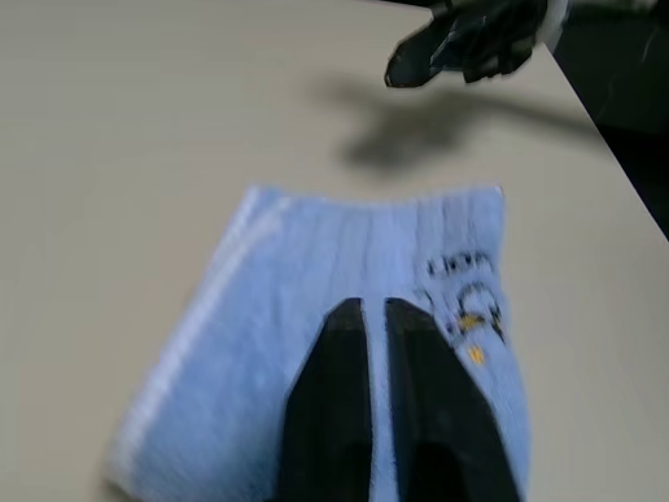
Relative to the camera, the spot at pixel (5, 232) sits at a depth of 0.248 m.
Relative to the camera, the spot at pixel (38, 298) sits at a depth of 0.217 m.
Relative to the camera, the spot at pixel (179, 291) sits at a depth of 0.229 m.
